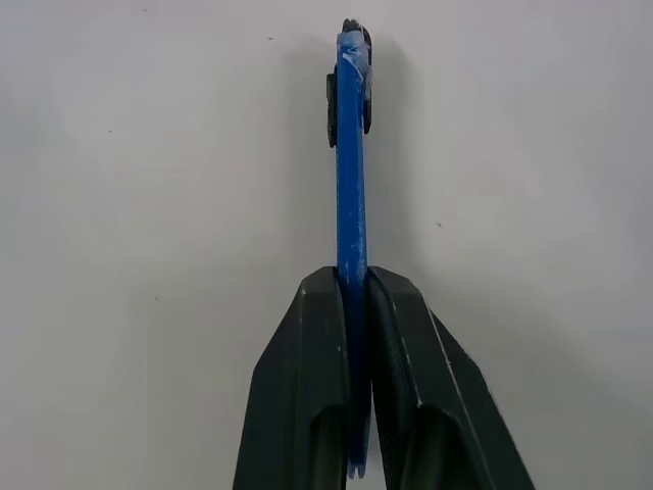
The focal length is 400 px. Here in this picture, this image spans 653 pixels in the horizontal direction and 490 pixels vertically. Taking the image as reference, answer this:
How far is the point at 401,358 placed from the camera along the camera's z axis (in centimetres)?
6.5

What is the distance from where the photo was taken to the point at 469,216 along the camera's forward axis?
10.7 cm

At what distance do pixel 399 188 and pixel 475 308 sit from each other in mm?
37

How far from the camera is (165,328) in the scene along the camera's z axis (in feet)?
0.335

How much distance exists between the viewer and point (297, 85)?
0.127 meters

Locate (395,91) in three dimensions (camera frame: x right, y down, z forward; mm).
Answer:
(22, -48, 123)

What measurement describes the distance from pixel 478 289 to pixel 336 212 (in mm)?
41

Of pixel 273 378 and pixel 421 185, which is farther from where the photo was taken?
pixel 421 185

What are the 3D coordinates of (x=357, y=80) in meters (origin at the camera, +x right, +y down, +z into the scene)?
(0.009, -0.044, 0.106)

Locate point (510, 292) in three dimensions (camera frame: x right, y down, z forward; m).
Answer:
(0.047, 0.011, 0.099)

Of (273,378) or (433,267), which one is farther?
(433,267)

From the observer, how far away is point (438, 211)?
10.7 cm

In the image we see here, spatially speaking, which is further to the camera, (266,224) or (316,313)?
(266,224)

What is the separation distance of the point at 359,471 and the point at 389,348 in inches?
1.09

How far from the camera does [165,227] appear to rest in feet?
0.372

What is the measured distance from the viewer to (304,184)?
113 millimetres

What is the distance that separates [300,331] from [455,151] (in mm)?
75

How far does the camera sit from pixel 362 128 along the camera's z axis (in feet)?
0.344

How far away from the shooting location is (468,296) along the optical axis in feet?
0.322

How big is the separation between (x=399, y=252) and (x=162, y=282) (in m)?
0.063
